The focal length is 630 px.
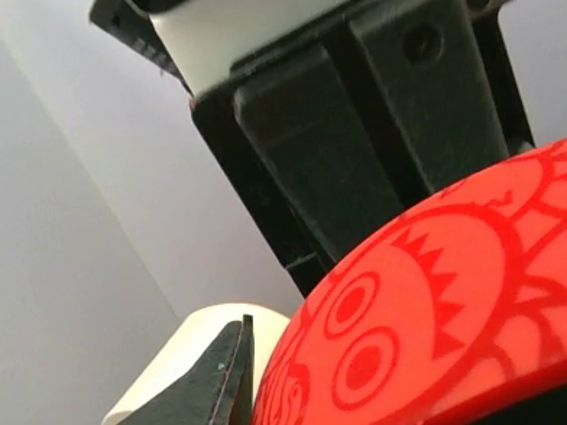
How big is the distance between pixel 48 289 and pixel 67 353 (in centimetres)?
8.8

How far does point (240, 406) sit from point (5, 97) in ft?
2.856

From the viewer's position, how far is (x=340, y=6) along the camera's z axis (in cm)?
13.9

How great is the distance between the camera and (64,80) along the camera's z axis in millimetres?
879

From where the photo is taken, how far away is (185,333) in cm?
69.9

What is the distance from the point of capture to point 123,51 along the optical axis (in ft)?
2.698

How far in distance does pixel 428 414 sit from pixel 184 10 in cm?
11.2

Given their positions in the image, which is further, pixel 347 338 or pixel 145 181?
pixel 145 181

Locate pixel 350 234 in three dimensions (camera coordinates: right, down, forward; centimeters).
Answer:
(1.4, 0.5, 13.5)

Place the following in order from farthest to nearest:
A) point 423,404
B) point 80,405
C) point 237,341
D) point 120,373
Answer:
point 120,373
point 80,405
point 237,341
point 423,404

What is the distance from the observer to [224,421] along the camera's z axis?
9.0cm

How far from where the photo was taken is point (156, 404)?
9.9cm

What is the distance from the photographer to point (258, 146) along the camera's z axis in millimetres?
132

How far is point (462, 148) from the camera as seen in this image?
0.130 m

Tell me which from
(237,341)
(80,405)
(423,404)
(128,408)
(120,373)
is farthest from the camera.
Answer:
(120,373)

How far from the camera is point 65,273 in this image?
85.3 cm

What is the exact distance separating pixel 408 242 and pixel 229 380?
0.046 metres

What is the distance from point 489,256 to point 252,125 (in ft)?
0.249

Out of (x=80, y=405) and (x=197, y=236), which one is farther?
(x=197, y=236)

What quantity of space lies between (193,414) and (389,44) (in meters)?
0.081

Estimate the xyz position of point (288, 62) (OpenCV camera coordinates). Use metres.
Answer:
(0.001, -0.030, 0.132)

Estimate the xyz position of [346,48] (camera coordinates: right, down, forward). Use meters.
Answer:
(0.013, -0.034, 0.132)
